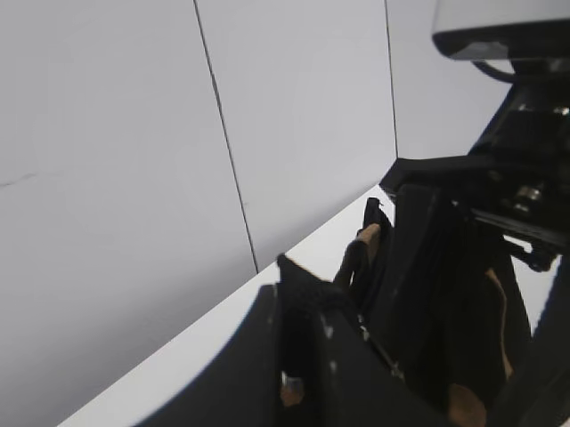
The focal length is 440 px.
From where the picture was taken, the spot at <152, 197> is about 518 mm away.
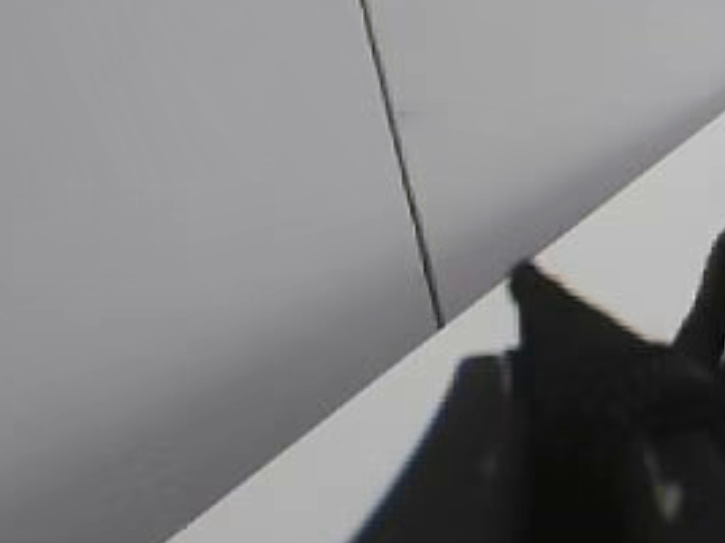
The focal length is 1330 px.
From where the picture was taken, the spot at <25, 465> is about 557 mm away.
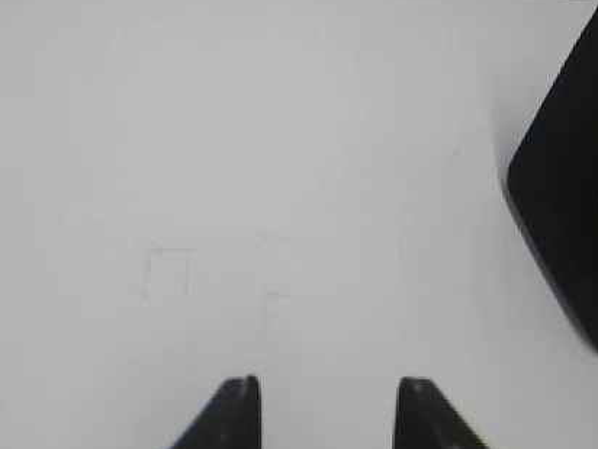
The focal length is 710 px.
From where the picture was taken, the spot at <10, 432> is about 388 mm away.
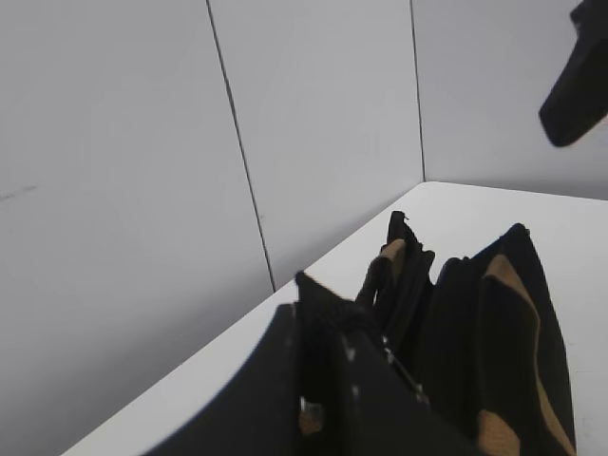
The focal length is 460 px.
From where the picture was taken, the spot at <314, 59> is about 620 mm away.
